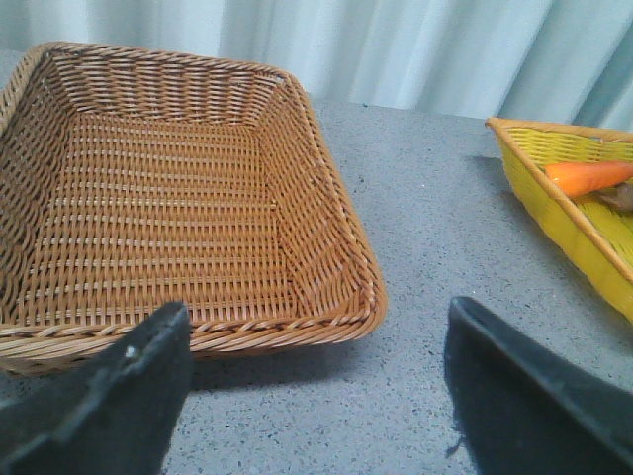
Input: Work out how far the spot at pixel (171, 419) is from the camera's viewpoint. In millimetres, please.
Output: ~99 millimetres
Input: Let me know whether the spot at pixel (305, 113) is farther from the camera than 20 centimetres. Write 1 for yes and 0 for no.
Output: 1
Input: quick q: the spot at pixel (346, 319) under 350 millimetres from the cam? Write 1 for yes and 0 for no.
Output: 1
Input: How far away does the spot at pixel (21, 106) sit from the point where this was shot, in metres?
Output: ~0.357 metres
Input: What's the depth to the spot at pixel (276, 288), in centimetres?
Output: ~33.7 centimetres
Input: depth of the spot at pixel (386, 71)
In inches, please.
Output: ~26.7 inches
